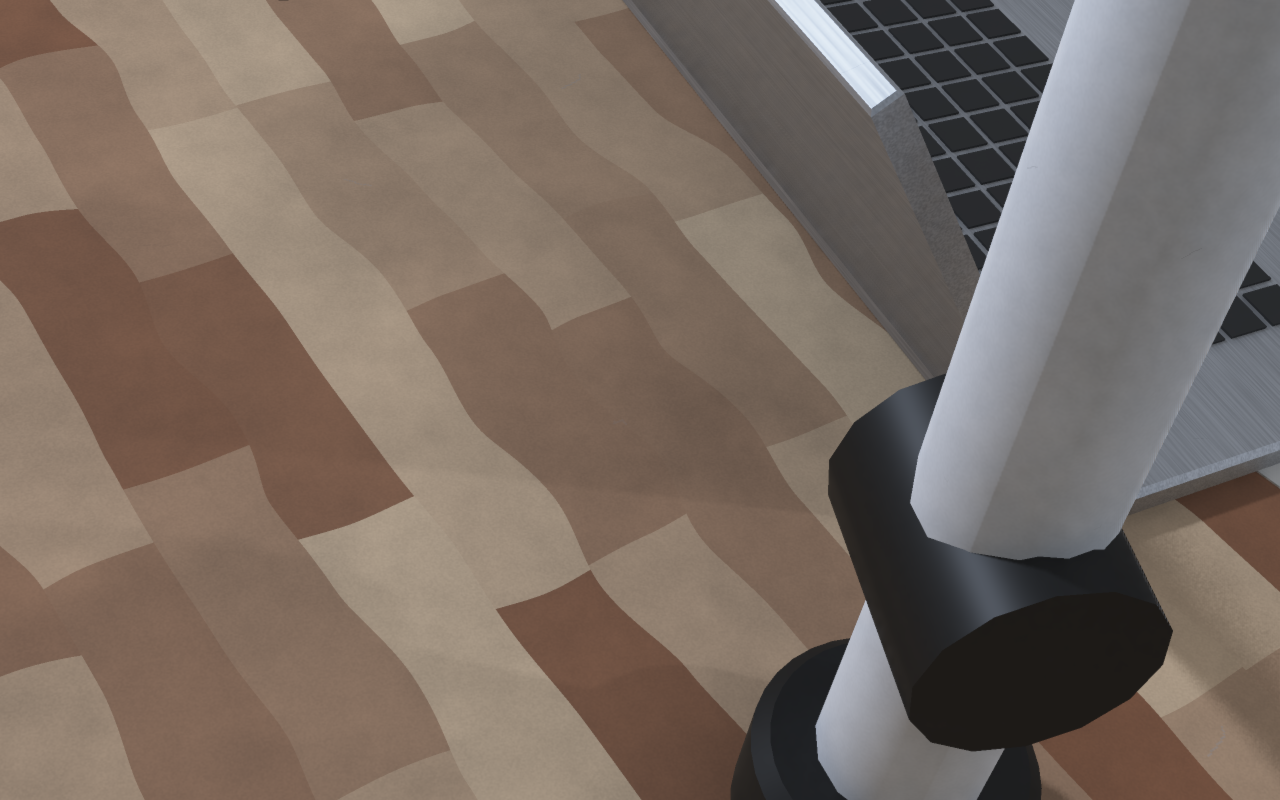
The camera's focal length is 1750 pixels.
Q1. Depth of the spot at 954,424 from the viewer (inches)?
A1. 13.1 inches

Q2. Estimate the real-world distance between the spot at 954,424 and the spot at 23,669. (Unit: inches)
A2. 9.9 inches

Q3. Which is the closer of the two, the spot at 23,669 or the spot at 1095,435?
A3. The spot at 1095,435

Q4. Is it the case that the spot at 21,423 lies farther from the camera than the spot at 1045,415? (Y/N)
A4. Y

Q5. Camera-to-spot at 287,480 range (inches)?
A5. 19.7 inches

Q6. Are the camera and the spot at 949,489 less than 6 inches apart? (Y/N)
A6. N

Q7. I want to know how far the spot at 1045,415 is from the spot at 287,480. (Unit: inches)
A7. 10.1 inches

